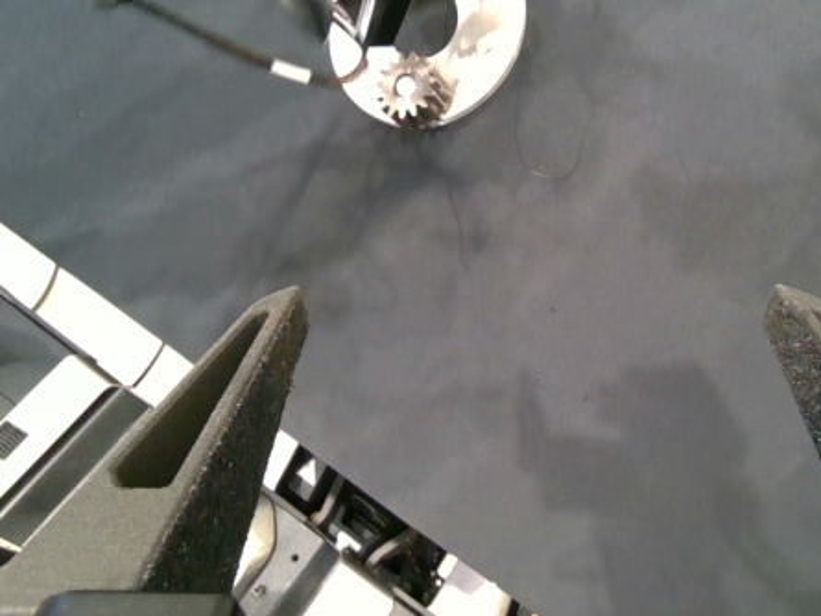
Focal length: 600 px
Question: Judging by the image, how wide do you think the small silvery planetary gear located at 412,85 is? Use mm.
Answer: Approx. 49mm.

